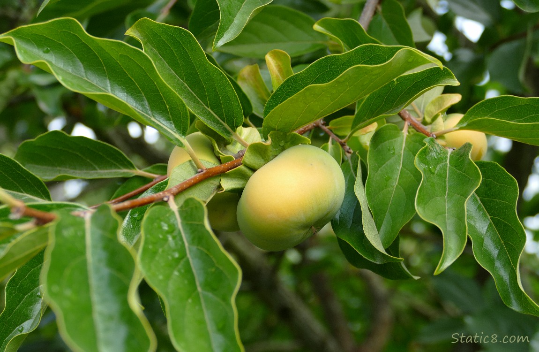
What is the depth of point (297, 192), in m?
0.533
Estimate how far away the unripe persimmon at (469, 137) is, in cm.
61.0
